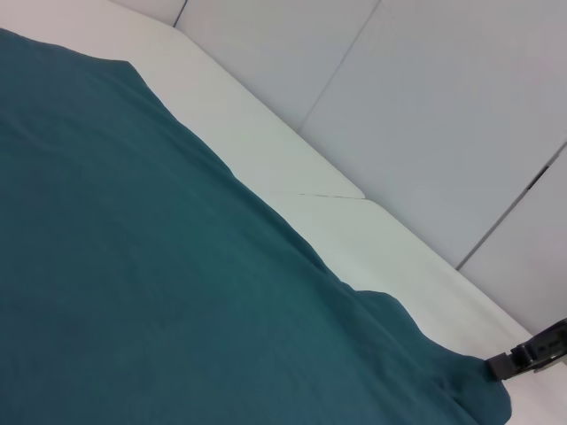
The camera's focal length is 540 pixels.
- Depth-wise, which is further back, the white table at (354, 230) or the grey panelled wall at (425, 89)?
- the grey panelled wall
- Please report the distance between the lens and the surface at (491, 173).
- 826 mm
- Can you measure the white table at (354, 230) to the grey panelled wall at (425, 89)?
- 298 mm
